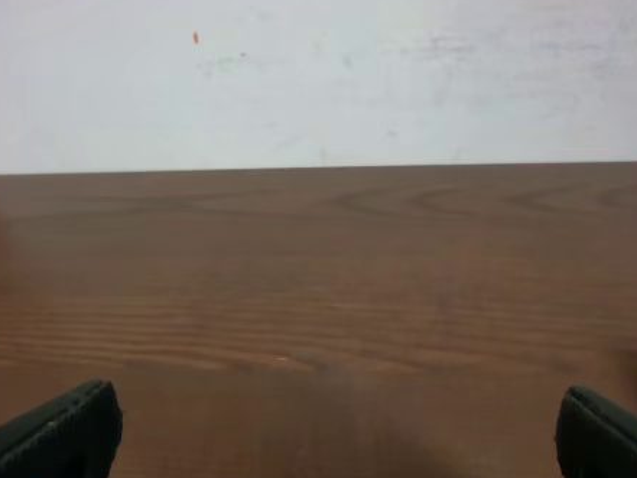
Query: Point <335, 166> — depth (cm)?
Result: The camera is 60.9 cm from point <335, 166>.
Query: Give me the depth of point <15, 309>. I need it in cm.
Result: 40.9 cm or so.
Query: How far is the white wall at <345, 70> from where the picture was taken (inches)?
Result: Approximately 21.4 in.
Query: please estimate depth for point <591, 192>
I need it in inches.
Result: 20.0 in, roughly.
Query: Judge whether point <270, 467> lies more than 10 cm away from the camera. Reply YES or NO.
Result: YES.
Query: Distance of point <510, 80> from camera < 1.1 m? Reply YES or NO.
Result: YES.
